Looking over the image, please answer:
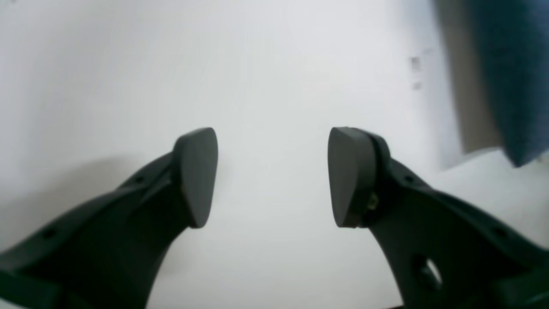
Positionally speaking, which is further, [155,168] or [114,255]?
[155,168]

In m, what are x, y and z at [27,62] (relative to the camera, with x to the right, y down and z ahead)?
(-0.206, -0.077, 0.185)

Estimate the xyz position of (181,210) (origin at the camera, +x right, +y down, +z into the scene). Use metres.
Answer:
(-0.035, 0.019, 0.083)

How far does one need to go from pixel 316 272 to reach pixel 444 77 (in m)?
0.182

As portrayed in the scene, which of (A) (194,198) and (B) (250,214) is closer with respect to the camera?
(A) (194,198)

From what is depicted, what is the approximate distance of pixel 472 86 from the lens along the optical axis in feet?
0.549

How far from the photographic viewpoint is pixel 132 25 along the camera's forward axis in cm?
17.7

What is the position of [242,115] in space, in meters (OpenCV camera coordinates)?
(-0.029, -0.033, 0.183)

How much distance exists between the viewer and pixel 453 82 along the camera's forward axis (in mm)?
168

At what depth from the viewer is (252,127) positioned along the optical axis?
184mm

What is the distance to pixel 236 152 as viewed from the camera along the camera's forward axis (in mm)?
188

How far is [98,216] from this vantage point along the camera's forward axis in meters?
0.057

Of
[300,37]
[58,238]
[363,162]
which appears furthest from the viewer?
[300,37]

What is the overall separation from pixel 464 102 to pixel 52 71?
0.322 metres

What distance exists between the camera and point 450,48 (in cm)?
16.4

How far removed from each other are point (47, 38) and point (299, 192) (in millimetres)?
236

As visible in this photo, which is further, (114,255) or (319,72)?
(319,72)

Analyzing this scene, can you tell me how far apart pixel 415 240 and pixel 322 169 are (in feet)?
0.384

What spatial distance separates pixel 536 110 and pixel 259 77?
19.6cm

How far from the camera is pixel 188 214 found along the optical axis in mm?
85

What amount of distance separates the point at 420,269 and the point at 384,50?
15.1 cm

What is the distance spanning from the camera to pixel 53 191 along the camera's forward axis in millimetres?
206

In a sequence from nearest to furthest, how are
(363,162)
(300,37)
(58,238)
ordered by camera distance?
(58,238) < (363,162) < (300,37)
